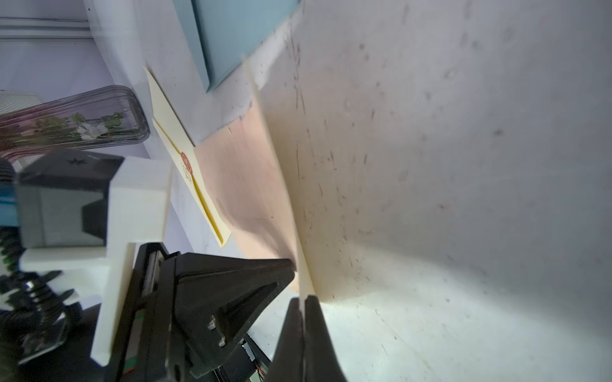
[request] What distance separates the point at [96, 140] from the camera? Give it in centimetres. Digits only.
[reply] 37.6
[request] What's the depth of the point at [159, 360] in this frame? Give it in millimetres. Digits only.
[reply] 99
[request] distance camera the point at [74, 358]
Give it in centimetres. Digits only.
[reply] 11.2
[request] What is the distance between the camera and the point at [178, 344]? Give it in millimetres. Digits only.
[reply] 114
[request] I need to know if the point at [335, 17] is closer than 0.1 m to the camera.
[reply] Yes
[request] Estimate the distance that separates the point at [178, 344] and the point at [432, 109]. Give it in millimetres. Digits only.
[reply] 153
